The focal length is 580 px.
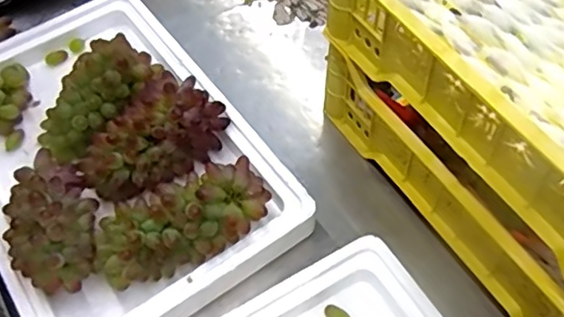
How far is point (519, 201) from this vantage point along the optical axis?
1.571ft

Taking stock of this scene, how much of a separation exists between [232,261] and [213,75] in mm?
307

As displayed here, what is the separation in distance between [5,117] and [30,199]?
6.76 inches

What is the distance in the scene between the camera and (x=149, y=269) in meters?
0.56

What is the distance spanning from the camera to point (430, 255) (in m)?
0.63

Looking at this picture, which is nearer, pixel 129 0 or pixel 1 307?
pixel 1 307

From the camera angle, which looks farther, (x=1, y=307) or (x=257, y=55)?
(x=257, y=55)

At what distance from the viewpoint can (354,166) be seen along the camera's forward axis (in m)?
0.69

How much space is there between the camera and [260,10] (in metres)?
0.85

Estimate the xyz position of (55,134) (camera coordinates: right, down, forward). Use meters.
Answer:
(-0.253, -0.027, 0.646)

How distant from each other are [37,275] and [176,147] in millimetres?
186

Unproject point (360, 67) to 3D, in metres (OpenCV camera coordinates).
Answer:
(0.084, -0.098, 0.618)

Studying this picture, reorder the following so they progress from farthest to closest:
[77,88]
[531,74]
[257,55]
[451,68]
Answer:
[257,55] > [77,88] > [531,74] > [451,68]

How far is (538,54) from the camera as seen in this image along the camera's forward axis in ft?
1.77

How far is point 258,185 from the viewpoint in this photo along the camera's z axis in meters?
0.58

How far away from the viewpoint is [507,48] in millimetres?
542

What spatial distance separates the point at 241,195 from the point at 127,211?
11.1 centimetres

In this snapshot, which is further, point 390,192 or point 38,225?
point 390,192

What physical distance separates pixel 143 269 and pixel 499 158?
0.34 m

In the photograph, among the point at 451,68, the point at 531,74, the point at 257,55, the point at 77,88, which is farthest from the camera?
the point at 257,55

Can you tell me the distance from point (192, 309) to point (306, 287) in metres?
0.12

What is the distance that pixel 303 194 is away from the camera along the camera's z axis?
61.2 cm

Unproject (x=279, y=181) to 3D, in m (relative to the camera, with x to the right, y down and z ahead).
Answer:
(-0.003, 0.024, 0.620)
